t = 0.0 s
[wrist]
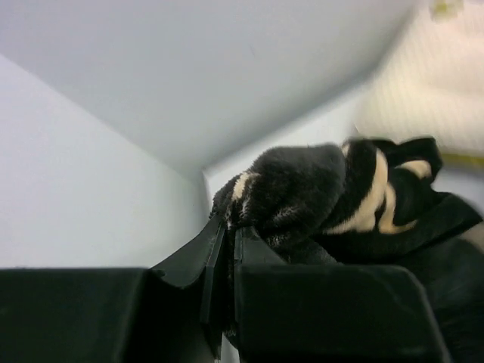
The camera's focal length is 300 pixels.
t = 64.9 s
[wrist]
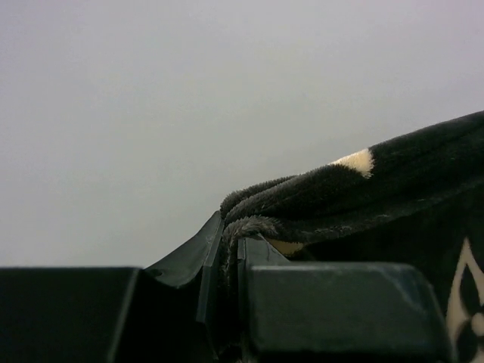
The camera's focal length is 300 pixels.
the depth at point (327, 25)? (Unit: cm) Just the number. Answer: 56.2
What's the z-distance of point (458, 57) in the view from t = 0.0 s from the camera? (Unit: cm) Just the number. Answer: 58.7
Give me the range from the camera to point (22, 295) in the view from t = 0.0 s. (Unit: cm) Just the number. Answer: 3.3
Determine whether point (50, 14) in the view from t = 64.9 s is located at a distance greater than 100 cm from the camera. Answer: no
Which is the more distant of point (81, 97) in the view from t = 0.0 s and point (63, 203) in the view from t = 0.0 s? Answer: point (81, 97) in the view from t = 0.0 s
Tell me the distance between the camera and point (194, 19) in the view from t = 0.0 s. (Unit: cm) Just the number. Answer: 55.7
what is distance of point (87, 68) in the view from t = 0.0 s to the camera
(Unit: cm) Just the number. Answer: 57.3
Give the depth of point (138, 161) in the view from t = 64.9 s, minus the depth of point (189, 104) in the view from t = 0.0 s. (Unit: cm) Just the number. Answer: -17.8
